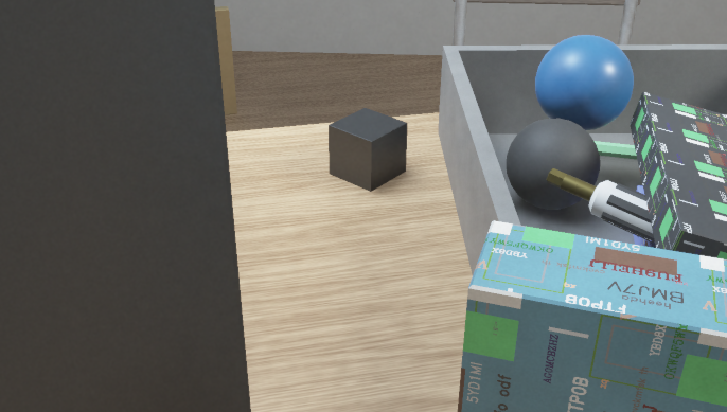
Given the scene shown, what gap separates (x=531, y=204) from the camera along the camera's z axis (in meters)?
0.573

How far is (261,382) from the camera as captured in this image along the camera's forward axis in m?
0.423

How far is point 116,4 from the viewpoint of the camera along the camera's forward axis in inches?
8.96

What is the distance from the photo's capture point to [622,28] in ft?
6.106

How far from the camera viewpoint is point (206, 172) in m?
0.266

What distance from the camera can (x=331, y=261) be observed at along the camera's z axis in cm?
51.8

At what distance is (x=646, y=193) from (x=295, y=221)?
22.8 cm

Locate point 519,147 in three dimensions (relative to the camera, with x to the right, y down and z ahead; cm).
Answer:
(10.4, -3.9, 54.4)

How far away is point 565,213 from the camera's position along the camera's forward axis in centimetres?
56.3

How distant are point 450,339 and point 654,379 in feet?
0.791

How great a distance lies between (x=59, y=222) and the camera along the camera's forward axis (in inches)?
9.78

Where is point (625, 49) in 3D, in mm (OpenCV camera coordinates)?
(204, -122, 636)

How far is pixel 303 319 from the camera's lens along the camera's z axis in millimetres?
468

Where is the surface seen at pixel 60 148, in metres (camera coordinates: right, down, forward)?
(-0.088, -0.017, 0.238)
